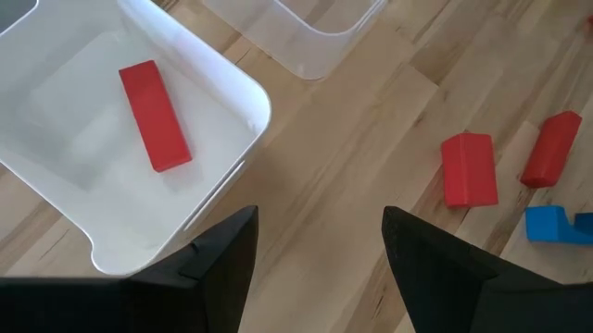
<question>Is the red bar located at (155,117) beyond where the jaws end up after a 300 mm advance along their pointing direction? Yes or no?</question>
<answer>No.</answer>
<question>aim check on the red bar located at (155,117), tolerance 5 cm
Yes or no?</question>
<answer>No.</answer>
